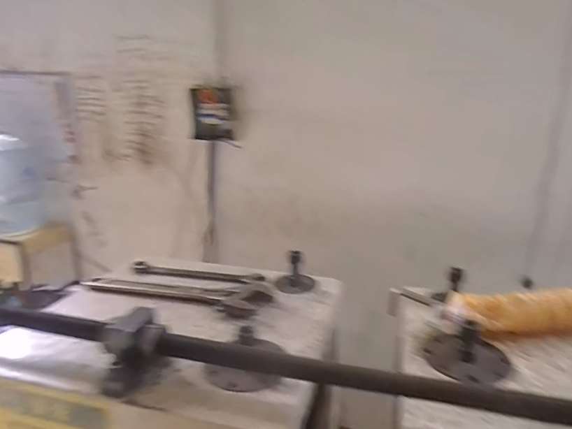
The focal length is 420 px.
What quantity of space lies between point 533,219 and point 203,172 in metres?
1.275

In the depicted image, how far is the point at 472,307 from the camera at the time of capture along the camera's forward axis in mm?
511

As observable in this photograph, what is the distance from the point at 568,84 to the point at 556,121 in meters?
0.117

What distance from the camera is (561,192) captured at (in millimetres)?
1420

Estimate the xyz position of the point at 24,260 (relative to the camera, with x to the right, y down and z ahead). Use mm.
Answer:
(-1333, 234, 2143)

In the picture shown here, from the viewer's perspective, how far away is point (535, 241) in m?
1.478

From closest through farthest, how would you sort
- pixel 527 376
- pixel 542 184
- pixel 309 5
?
pixel 527 376 < pixel 542 184 < pixel 309 5

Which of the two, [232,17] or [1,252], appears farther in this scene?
[1,252]

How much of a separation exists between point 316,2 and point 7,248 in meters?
1.948

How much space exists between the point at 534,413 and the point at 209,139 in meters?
1.556

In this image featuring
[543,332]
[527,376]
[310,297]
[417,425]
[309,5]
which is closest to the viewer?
[417,425]

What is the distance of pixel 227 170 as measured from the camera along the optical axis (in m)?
1.769

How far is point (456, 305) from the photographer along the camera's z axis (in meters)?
0.515

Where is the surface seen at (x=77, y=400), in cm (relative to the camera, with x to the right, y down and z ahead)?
(-20.3, 18.2, 40.9)

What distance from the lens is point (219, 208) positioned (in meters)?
1.811

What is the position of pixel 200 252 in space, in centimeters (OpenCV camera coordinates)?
(-36.1, 16.0, 176.7)

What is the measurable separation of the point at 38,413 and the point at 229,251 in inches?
55.74

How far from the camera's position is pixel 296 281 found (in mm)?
656

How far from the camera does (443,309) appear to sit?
520 mm

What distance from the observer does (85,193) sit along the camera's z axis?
6.573 feet

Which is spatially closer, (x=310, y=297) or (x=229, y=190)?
(x=310, y=297)

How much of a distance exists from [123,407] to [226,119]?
1.431 metres

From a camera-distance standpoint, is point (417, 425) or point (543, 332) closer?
point (417, 425)
